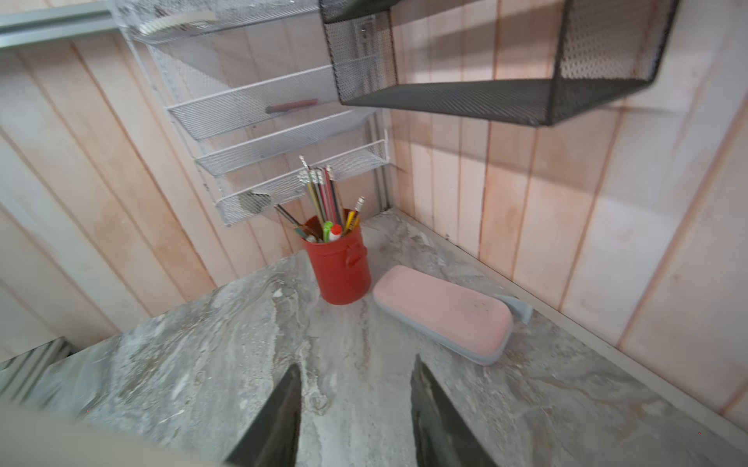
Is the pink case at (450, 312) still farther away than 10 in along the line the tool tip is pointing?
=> No.
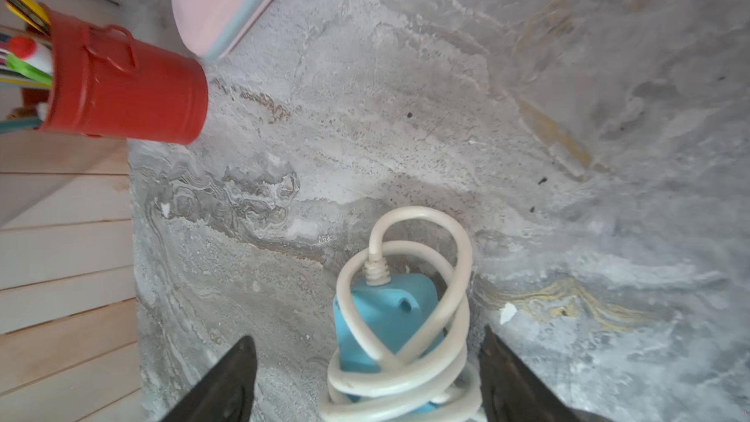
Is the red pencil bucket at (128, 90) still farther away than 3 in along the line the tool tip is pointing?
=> Yes.
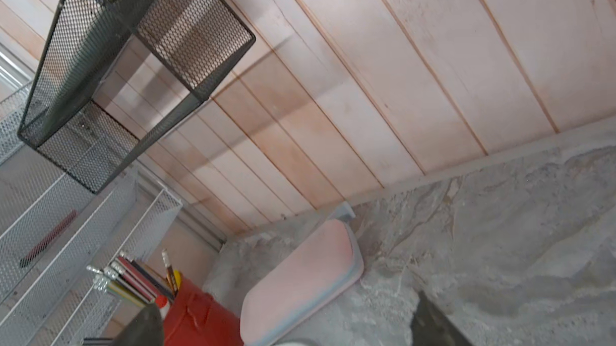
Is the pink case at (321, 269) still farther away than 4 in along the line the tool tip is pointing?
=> Yes.
